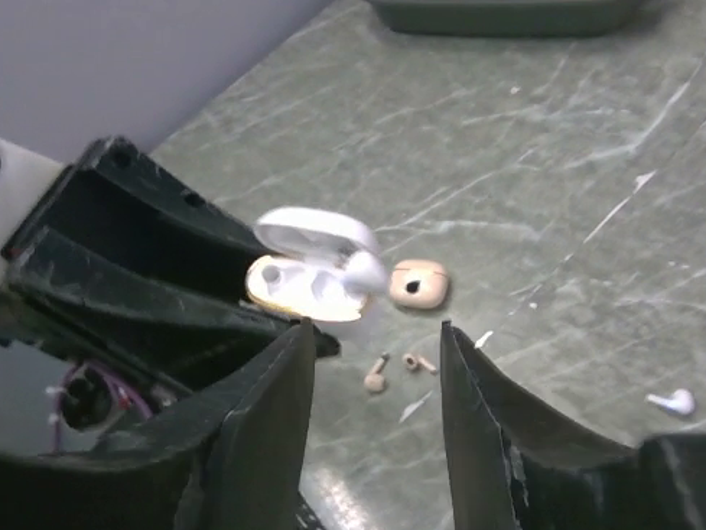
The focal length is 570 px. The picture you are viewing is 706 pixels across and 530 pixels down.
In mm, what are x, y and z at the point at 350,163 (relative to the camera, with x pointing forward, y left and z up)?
(638, 2, 113)

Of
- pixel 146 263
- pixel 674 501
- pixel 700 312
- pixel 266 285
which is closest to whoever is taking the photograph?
pixel 674 501

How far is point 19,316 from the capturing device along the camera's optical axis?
28.3 centimetres

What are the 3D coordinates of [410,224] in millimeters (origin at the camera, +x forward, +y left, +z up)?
(572, -59, 41)

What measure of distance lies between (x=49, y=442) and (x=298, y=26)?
618mm

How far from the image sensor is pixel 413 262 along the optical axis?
525mm

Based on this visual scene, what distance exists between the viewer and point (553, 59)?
61.3 centimetres

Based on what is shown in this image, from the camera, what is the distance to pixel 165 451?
0.228 feet

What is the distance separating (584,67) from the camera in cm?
59.4

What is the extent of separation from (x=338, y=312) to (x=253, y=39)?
2.241ft

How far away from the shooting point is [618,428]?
0.418 metres

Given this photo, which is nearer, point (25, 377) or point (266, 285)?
point (266, 285)

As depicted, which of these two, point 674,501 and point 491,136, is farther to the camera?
point 491,136

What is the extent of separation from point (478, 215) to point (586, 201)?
0.335ft

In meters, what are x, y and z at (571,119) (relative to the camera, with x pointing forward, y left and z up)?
(0.568, -0.224, 0.150)

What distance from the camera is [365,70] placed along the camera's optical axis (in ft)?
2.316

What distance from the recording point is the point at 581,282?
48.2cm

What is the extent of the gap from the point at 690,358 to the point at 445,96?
378 millimetres

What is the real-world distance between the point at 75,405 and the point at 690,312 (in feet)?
1.939

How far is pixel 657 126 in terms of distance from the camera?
1.738 ft

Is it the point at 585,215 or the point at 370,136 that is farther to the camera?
the point at 370,136

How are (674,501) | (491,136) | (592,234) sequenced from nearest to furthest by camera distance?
(674,501), (592,234), (491,136)

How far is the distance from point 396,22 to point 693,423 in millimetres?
544
